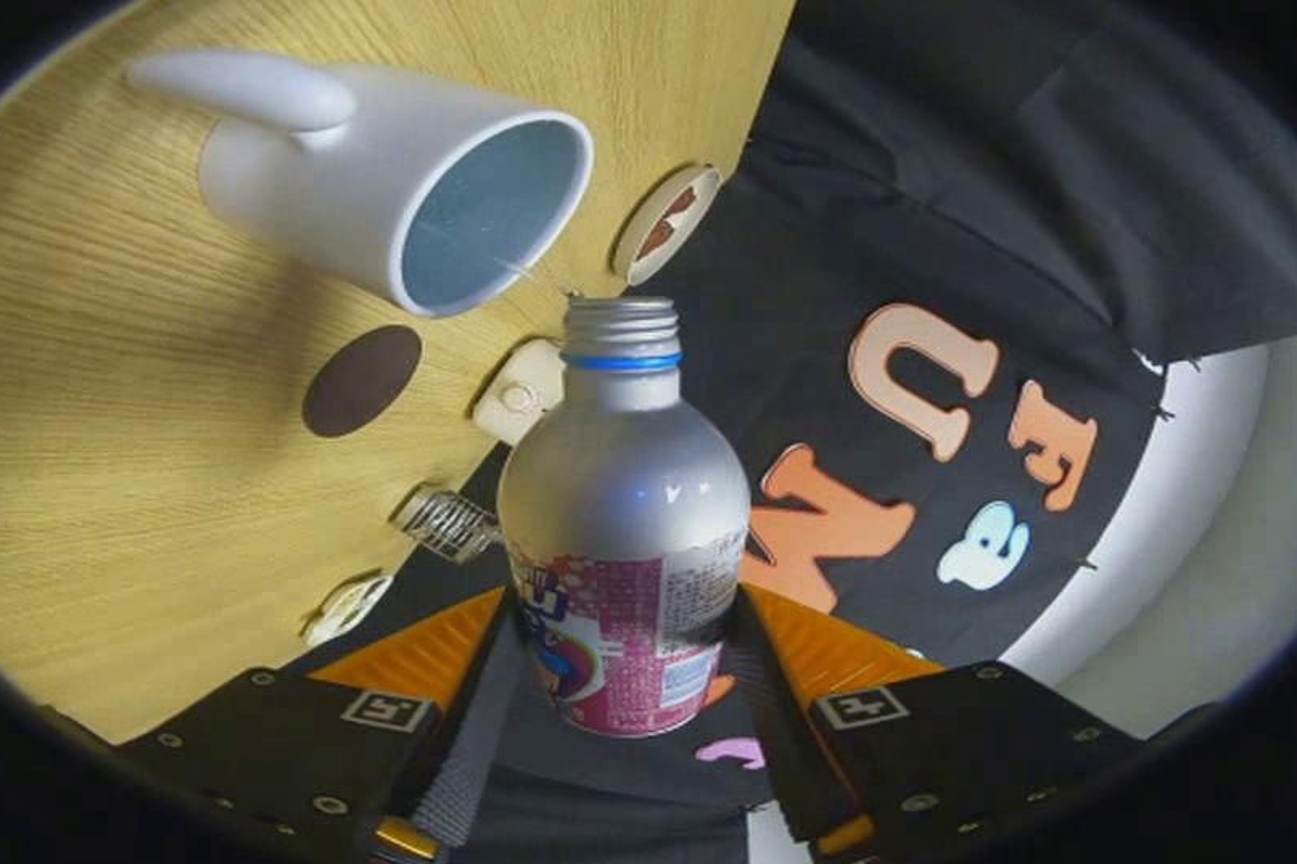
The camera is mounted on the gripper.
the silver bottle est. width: 0.06m
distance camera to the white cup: 0.10m
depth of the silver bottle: 0.11m
